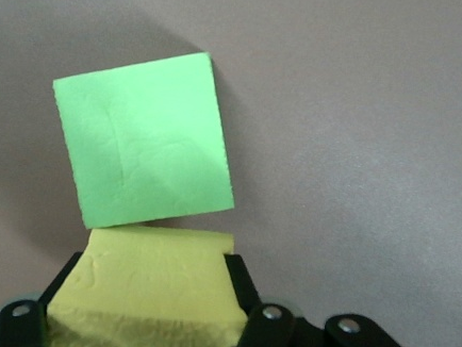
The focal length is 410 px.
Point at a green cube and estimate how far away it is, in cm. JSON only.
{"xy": [146, 139], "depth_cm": 15.5}
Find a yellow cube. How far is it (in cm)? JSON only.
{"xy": [144, 292], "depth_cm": 12.7}
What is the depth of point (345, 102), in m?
0.211
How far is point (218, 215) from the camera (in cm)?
22.1
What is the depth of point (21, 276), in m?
0.229
